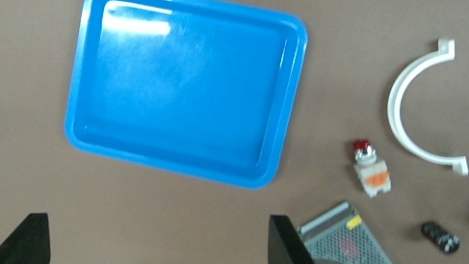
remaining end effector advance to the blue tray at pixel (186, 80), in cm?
42.7

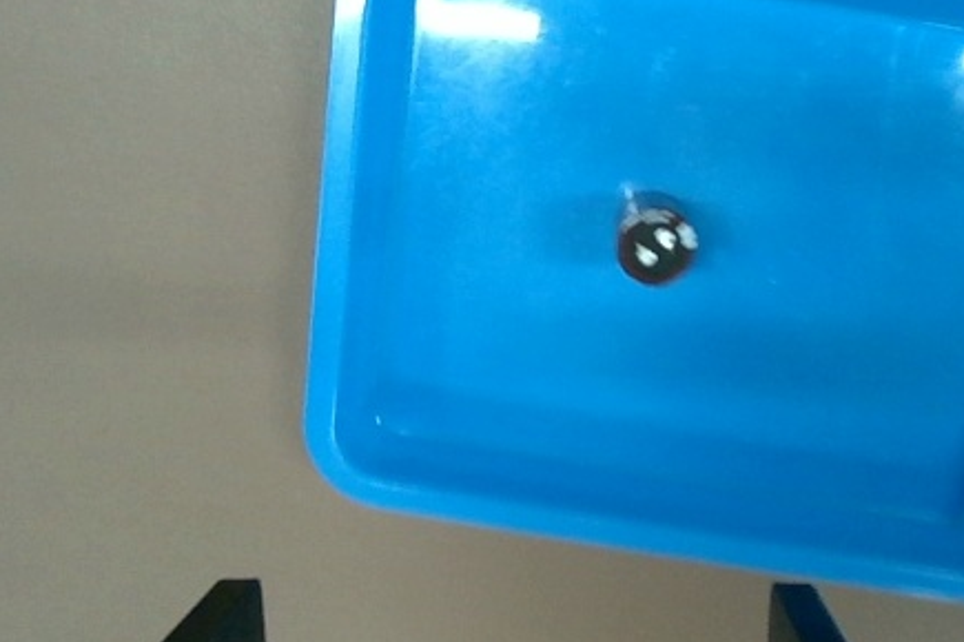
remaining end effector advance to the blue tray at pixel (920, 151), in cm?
20.6

